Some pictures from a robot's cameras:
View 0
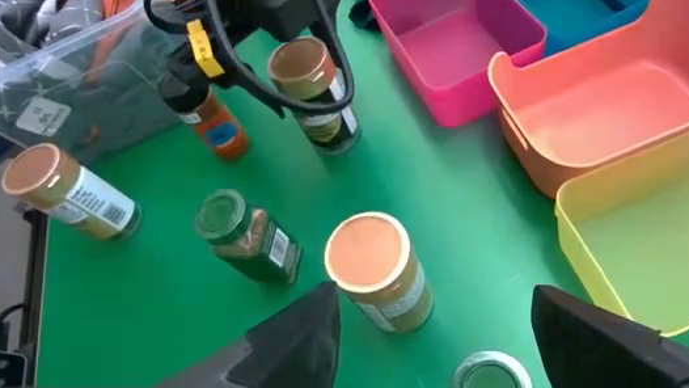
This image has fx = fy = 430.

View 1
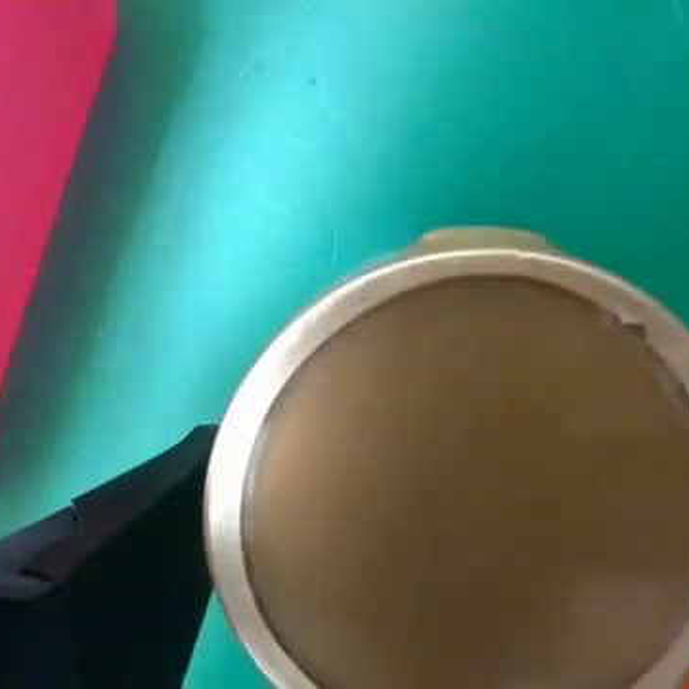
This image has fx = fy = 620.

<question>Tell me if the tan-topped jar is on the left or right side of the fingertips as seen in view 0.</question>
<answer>left</answer>
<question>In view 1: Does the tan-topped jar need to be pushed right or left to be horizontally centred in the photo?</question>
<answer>left</answer>
